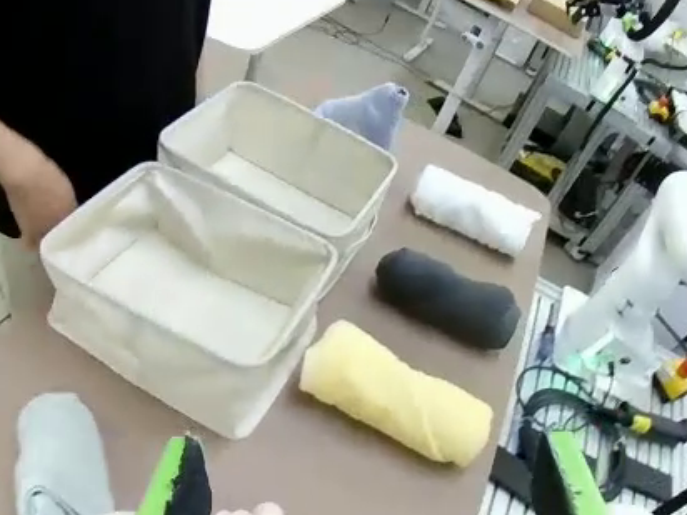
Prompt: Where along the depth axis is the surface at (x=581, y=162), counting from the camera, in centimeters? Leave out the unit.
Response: 225.1

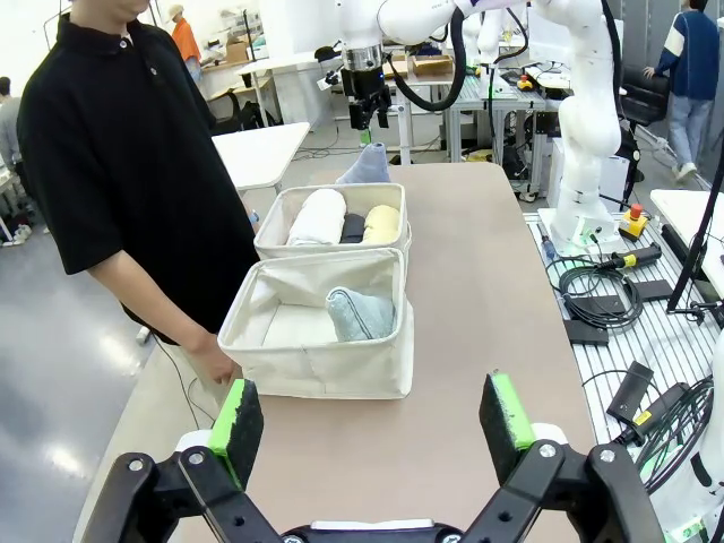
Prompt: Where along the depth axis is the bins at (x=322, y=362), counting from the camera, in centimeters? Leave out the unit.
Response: 57.4

